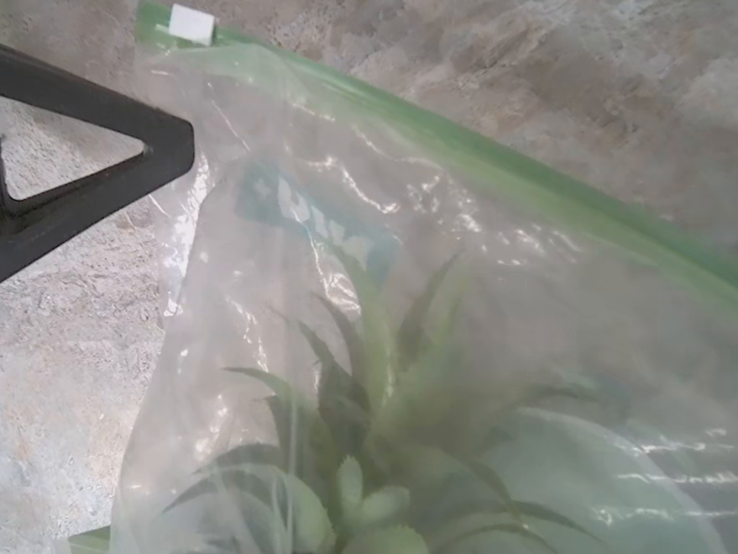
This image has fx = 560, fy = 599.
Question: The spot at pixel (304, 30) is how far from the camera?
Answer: Around 0.228 m.

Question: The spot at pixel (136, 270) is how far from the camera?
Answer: Around 0.241 m.

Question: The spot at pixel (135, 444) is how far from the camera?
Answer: Around 0.239 m.

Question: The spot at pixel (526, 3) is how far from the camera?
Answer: Around 0.215 m.

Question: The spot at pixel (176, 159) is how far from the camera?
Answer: Around 0.166 m.

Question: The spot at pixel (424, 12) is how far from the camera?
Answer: Around 0.220 m.

